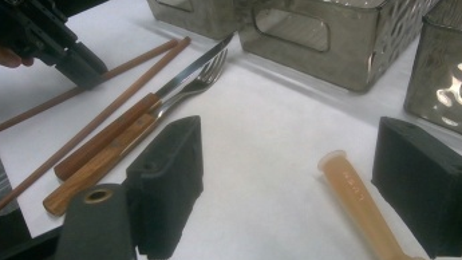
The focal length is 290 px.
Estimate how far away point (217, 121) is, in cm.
25.2
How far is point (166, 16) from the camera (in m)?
0.394
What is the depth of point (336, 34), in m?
0.223
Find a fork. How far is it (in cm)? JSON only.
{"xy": [94, 170], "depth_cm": 21.7}
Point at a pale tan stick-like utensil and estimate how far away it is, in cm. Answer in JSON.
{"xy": [378, 233], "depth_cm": 15.6}
